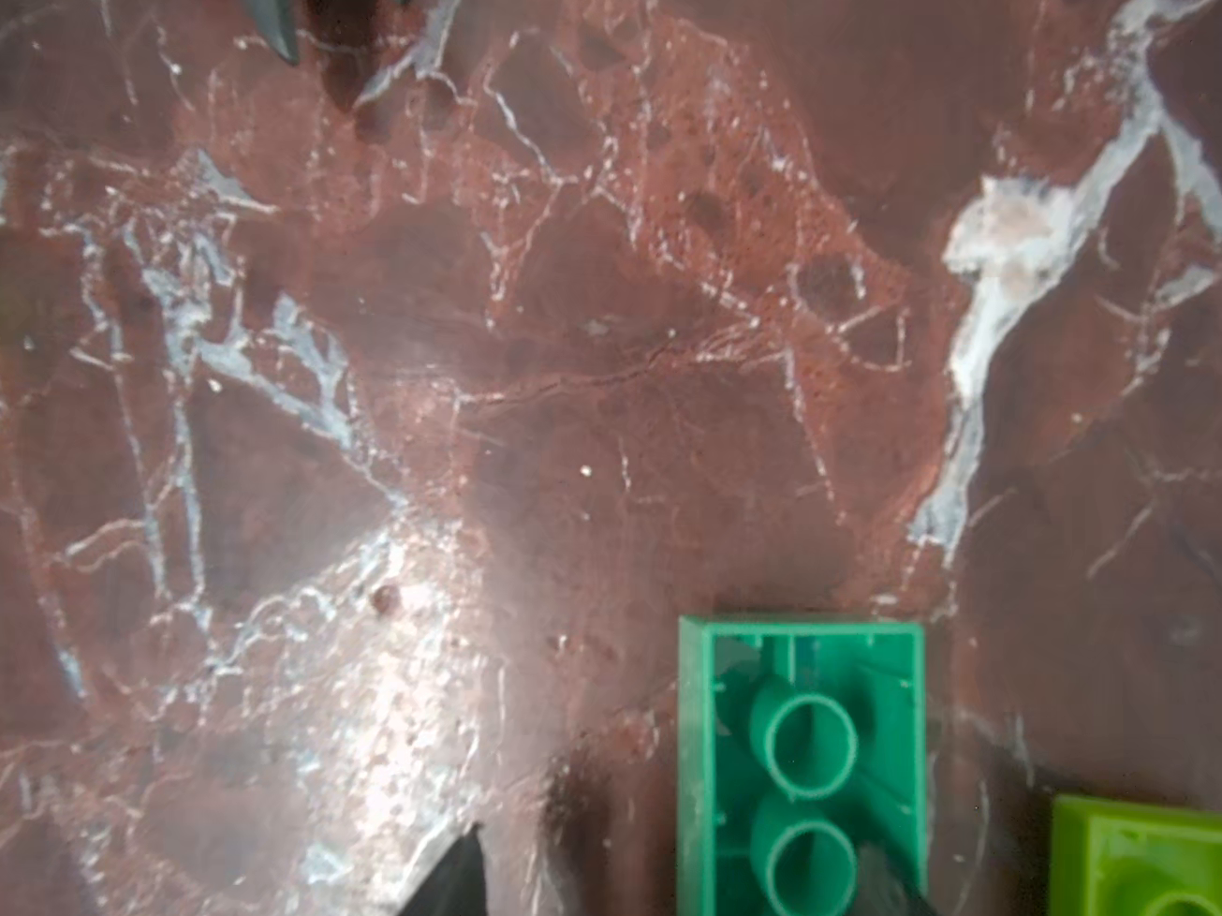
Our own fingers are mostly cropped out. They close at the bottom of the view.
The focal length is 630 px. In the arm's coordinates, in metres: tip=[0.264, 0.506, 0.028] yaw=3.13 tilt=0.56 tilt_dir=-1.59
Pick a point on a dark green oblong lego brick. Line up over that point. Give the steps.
Dark green oblong lego brick: at (796, 829)
Spot straight below the gripper: (663, 826)
Offset right in the picture ≈ 0.018 m
Offset up in the picture ≈ 0.009 m
Picture right, in the arm's axes = (cos(yaw), sin(yaw)) = (cos(3.13), sin(3.13)) = (-1.000, 0.012)
Picture up, in the arm's axes = (-sin(yaw), cos(yaw)) = (-0.012, -1.000)
Move = offset right · picture right + offset up · picture up = 0.018 · (-1.000, 0.012) + 0.009 · (-0.012, -1.000) = (-0.018, -0.009) m
Goal = tip + move = (0.264, 0.506) + (-0.018, -0.009) = (0.246, 0.497) m
Distance to move = √((-0.018)² + (-0.009)²) = 0.02012 m
Already lined up (within 0.02 m)? 0.02012 ≥ 0.02, so no
